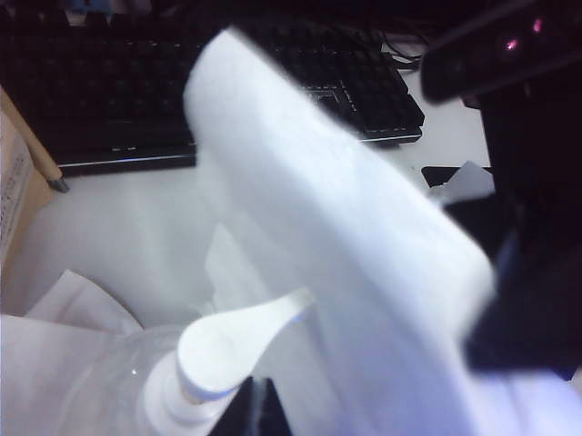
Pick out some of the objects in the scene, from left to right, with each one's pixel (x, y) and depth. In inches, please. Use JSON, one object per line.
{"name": "cardboard box", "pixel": [24, 191], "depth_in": 9.7}
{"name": "white tissue", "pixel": [42, 361], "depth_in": 7.9}
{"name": "white tissue", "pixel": [74, 300], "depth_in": 9.8}
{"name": "black keyboard", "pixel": [103, 94], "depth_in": 11.9}
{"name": "clear pump bottle", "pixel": [168, 380], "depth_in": 4.8}
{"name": "white tissue", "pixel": [471, 181], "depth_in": 12.5}

